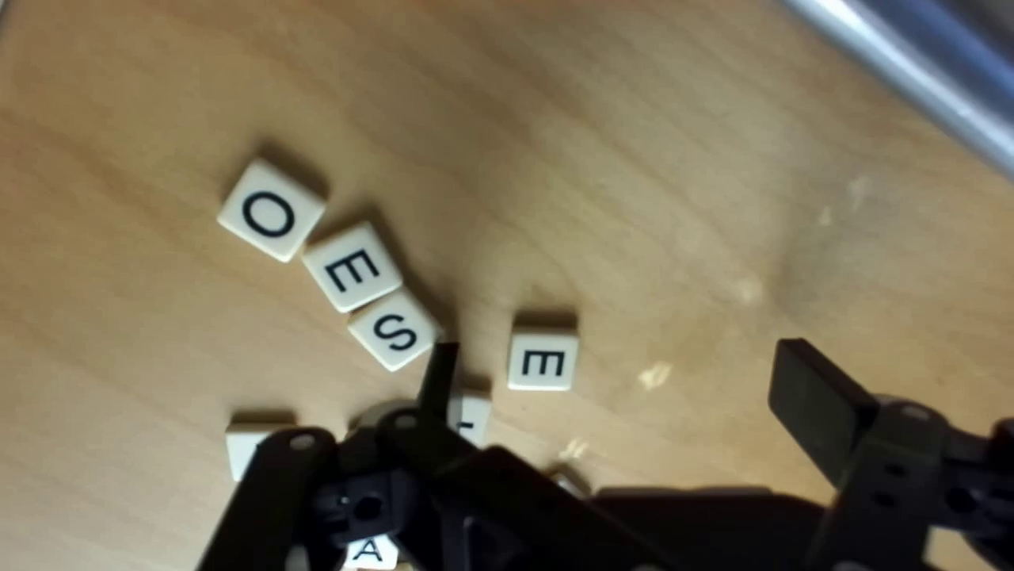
required jaw opening for the letter tile	19 millimetres
farthest of the letter tile and the metal-looking strip	the letter tile
the letter tile at (543, 360) to the bench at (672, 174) dist	60 millimetres
